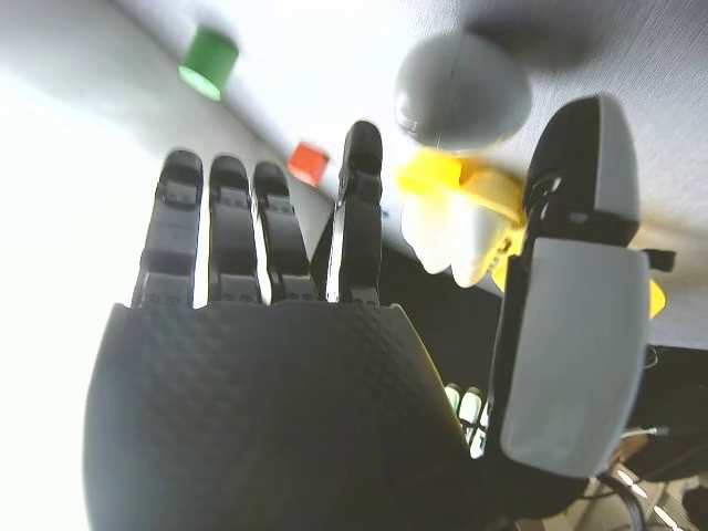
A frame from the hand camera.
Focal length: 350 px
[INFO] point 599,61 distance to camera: 117 millimeters
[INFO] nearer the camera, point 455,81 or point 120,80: Point 455,81
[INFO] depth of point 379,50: 171 millimeters
